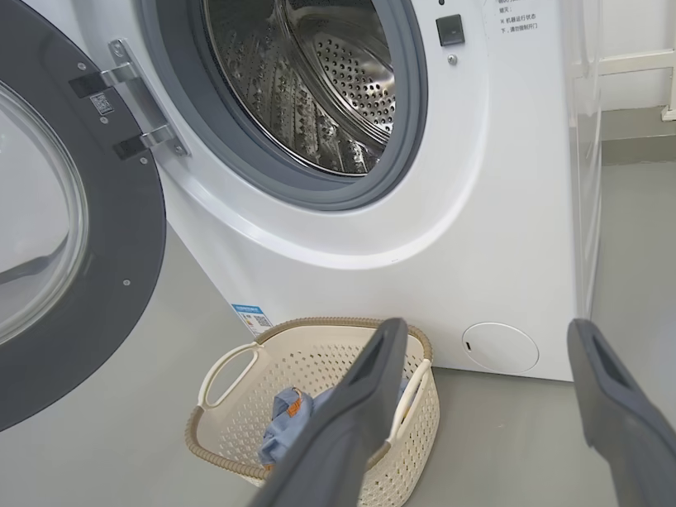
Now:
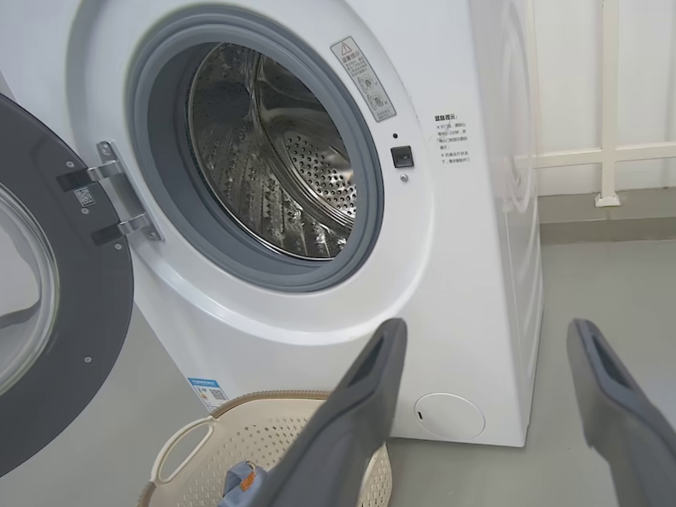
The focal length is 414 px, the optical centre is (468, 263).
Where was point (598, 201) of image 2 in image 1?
[666, 114]
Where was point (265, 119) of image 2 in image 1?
[292, 20]
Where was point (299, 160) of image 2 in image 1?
[331, 68]
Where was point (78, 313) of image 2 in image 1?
[108, 232]
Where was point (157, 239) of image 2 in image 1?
[184, 153]
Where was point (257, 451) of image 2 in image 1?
[304, 377]
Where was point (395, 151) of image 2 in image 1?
[441, 24]
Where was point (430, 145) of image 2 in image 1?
[486, 9]
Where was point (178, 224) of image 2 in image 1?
[204, 136]
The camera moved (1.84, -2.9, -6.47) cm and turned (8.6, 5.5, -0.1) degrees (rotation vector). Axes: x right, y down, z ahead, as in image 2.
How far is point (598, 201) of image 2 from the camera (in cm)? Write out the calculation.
Same point in image 1: (666, 114)
Lens distortion: small
Without the rotation = (666, 114) rotated by (-8.6, -5.5, 0.1) degrees = (613, 186)
Parallax in x = 613 - 598 = 15 px
Pixels from centre = 613 - 468 = 145 px
Depth = (focal length * move right - pixels from centre * move ahead) / parallax = (414 * 1.84 - 145 * (-6.47)) / 15 = (761.76 - (-938.15)) / 15 = 1699.91 / 15 = 113.3 cm
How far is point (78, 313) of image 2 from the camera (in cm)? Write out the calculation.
Same point in image 1: (108, 232)
Lens distortion: too large to triangulate
Depth by eye ~ 47.3 cm
